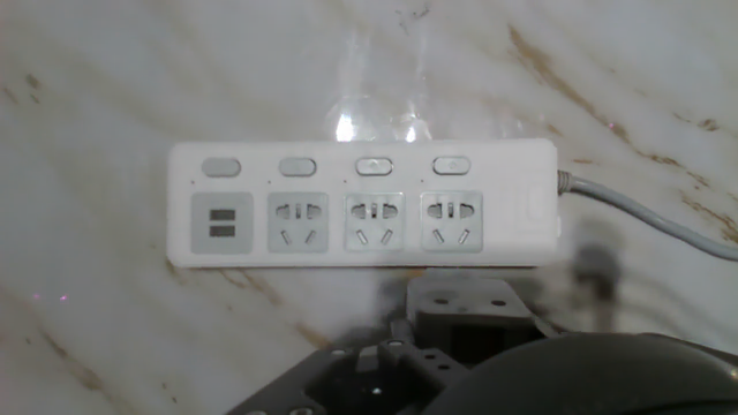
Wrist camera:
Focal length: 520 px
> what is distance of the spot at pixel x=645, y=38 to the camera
It's roughly 31.0 centimetres from the lens.
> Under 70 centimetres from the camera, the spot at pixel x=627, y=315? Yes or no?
Yes.
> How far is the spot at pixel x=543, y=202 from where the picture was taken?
Roughly 27.9 centimetres from the viewpoint.
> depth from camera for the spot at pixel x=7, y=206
32.4 centimetres, roughly.
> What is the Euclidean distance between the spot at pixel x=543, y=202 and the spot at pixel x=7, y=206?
Around 32.1 centimetres.
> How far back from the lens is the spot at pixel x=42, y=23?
32.5 centimetres or so.
